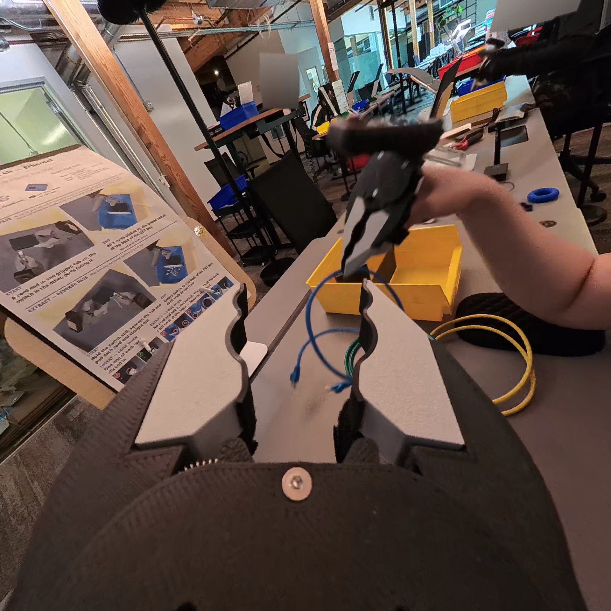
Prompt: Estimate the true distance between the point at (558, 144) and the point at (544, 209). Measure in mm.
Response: Looks like 2587 millimeters.

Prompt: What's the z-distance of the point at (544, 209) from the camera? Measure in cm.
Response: Depth: 64.8 centimeters.

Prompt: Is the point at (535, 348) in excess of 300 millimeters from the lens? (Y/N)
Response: Y

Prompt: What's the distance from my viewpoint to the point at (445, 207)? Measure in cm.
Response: 29.9 centimeters.

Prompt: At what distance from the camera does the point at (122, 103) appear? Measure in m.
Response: Its depth is about 2.332 meters.

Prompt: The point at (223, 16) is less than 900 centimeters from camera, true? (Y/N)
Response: Y

